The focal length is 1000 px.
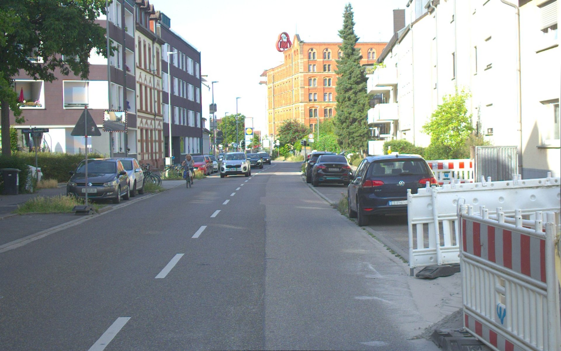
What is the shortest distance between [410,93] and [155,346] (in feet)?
217

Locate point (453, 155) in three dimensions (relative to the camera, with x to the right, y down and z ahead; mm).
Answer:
(8037, -765, 46145)

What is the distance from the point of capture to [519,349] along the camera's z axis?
21.9ft

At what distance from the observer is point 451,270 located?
11.9 metres

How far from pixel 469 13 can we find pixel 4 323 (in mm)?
40023

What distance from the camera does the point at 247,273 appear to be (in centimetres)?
1282

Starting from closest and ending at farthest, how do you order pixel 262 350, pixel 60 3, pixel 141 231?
1. pixel 262 350
2. pixel 141 231
3. pixel 60 3

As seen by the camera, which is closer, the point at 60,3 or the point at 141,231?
the point at 141,231

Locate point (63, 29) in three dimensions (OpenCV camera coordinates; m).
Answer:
(-9.48, -6.24, 44.16)

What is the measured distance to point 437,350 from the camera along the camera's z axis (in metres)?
7.94

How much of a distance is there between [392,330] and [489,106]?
36.7 m

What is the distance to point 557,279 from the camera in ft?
19.1

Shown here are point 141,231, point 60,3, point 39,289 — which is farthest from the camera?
point 60,3

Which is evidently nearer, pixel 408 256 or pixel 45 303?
pixel 45 303

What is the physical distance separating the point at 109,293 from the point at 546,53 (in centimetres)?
2077

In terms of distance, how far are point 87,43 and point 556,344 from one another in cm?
4468

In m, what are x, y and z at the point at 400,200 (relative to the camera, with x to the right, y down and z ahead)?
(2.46, 0.58, 20.26)

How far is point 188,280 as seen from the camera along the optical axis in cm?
1204

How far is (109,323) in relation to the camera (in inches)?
362

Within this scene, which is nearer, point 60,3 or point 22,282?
point 22,282

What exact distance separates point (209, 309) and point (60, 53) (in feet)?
142

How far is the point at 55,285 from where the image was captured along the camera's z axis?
39.1ft

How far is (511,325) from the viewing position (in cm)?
689
